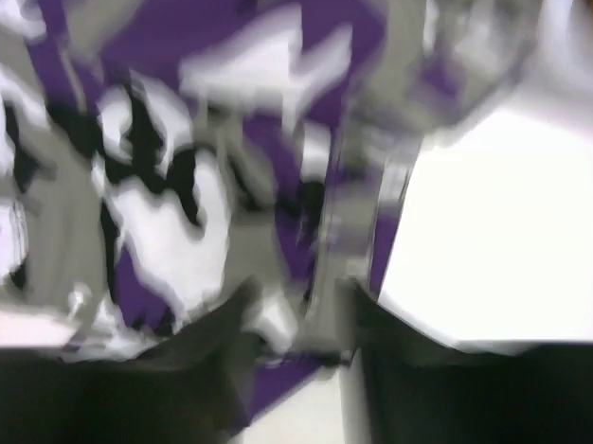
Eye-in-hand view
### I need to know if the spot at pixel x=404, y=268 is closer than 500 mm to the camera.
yes

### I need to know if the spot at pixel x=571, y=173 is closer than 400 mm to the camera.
yes

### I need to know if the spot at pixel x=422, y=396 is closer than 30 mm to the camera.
no

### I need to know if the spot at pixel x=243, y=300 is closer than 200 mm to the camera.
yes

